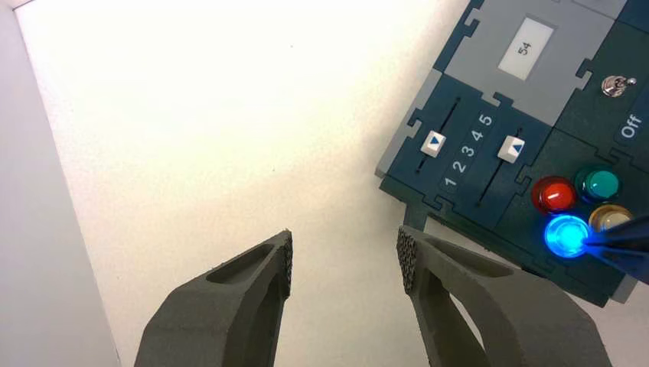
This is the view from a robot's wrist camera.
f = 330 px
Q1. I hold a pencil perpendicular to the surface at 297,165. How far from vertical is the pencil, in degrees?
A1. 0°

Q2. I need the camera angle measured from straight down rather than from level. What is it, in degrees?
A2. 9°

